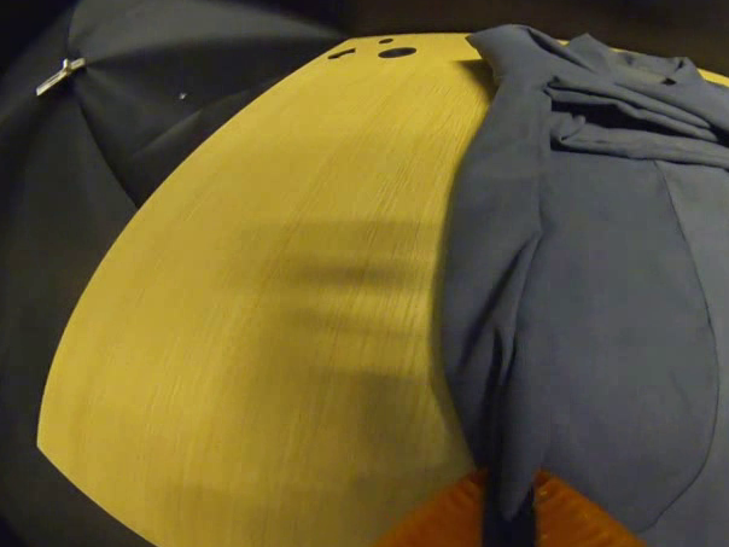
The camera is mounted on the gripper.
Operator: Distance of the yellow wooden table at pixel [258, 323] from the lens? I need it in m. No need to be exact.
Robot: 0.21 m
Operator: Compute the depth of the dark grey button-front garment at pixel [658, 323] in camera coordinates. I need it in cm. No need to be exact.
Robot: 14 cm
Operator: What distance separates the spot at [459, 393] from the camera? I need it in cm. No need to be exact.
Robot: 14 cm
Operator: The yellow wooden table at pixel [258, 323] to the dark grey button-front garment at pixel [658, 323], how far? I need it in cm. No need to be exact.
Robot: 20 cm
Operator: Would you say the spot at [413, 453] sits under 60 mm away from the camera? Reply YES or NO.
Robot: NO
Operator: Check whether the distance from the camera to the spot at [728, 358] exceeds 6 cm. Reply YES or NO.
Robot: YES
